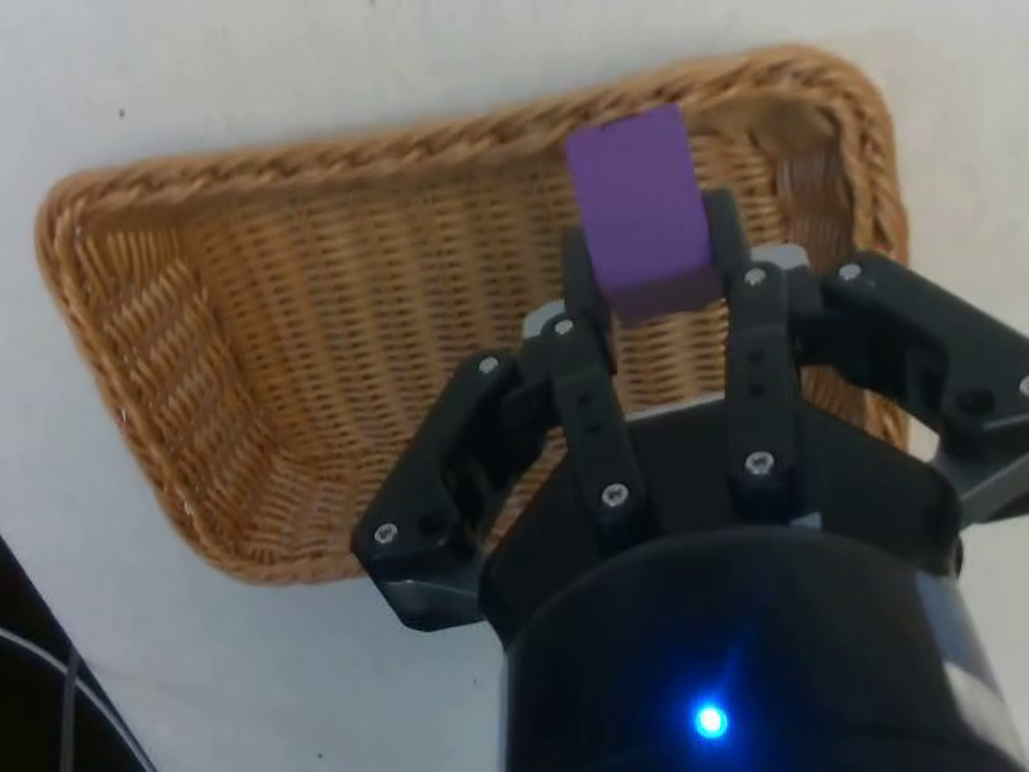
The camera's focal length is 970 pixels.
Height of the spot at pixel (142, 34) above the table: 0 cm
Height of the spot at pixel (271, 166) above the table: 6 cm
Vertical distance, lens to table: 36 cm
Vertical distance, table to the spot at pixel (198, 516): 6 cm
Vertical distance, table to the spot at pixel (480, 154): 6 cm
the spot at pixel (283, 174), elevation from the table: 6 cm
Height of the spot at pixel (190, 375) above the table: 3 cm
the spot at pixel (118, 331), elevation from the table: 5 cm
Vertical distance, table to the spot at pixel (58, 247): 6 cm
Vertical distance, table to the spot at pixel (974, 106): 0 cm
